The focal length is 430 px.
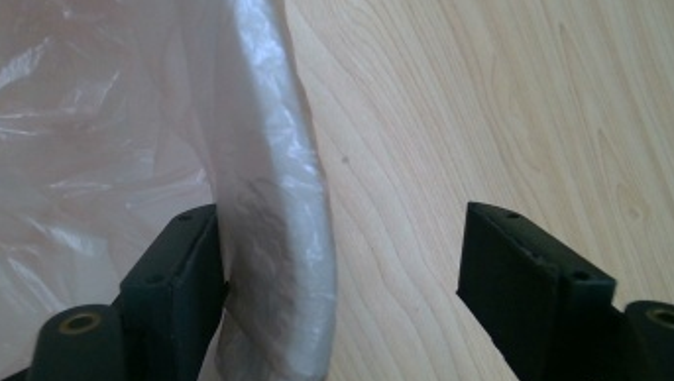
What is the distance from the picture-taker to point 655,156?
317 millimetres

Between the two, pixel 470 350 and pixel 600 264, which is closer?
pixel 470 350

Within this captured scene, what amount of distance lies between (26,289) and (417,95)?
0.717ft

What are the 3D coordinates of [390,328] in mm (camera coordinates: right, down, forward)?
(28, 75, 232)

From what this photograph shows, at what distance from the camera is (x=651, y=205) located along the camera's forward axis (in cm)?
31.2

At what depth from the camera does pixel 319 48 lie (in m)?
0.231

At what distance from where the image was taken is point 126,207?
0.618 ft

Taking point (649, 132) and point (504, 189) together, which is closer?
point (504, 189)

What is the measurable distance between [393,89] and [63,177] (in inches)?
6.85

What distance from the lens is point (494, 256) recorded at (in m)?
0.089

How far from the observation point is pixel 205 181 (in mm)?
201

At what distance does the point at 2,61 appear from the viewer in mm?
176

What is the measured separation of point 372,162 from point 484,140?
0.076 m

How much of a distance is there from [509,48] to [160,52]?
210mm

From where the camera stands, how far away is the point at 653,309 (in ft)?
0.221

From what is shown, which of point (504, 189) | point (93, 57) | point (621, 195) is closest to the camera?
point (93, 57)

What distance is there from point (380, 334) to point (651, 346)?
18.1 cm

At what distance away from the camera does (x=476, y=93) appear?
266 millimetres

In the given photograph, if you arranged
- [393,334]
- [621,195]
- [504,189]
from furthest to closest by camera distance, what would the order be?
1. [621,195]
2. [504,189]
3. [393,334]

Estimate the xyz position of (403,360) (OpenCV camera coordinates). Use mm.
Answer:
(36, 93, 234)

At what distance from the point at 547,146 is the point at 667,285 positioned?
0.136 metres

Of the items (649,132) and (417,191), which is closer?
(417,191)

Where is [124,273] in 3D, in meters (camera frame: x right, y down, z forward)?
(-0.096, 0.038, 0.185)
